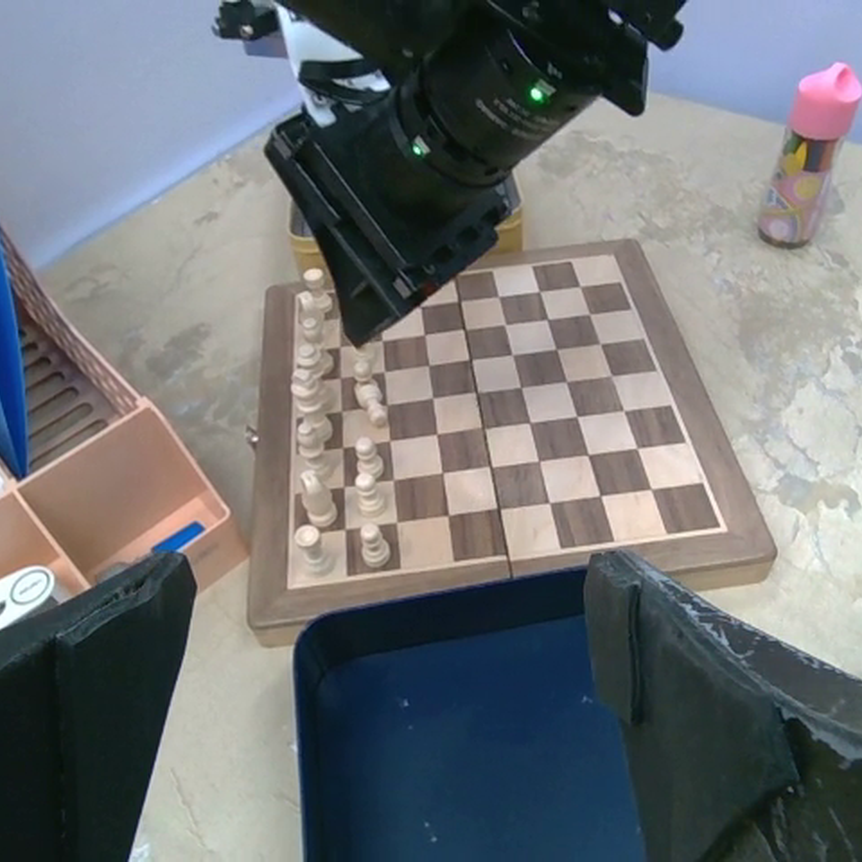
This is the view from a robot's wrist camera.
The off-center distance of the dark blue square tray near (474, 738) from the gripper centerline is 2.6 cm right.
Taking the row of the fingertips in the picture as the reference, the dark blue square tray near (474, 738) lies below it.
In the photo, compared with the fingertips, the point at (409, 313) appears higher.
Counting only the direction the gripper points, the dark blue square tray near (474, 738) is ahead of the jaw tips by 6.6 cm.
